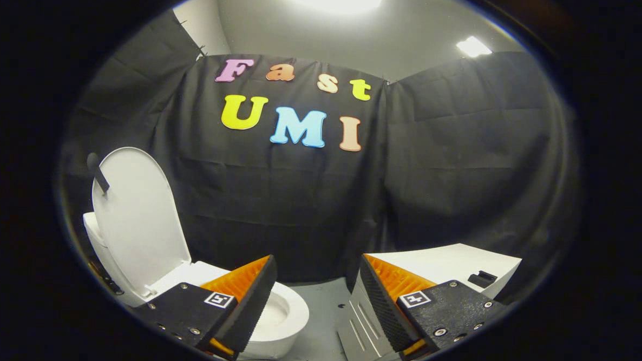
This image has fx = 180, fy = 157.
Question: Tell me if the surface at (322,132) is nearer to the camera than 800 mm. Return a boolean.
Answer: false

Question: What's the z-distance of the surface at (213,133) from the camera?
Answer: roughly 985 mm

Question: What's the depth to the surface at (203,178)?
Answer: roughly 956 mm

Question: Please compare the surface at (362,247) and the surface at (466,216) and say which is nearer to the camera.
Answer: the surface at (466,216)

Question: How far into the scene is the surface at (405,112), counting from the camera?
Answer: roughly 1173 mm

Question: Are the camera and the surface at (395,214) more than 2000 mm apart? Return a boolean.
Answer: false

